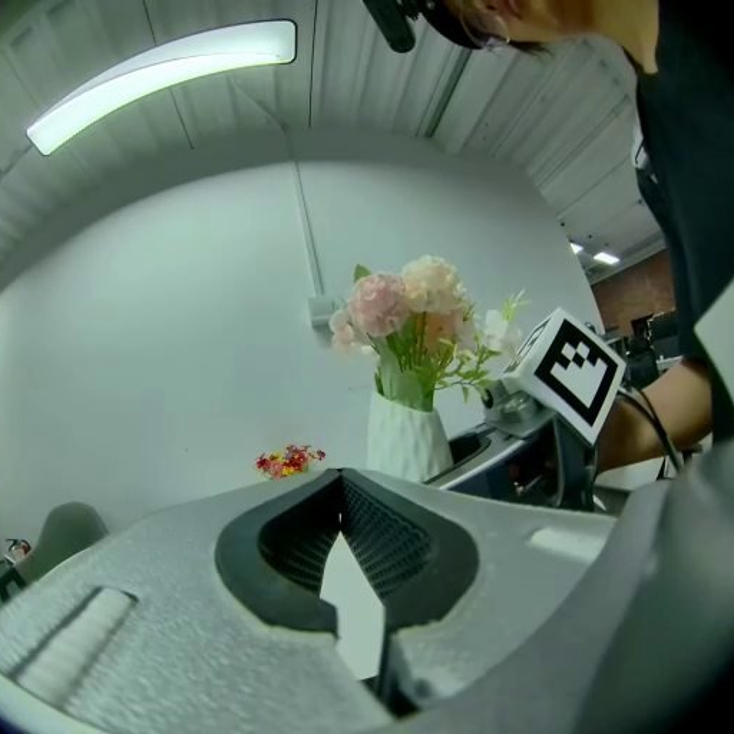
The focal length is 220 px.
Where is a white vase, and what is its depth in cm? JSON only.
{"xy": [407, 442], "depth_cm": 14.9}
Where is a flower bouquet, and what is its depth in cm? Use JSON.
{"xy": [296, 459], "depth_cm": 53.2}
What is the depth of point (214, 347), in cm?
64.7
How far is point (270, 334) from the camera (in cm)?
68.0
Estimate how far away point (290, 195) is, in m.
0.79
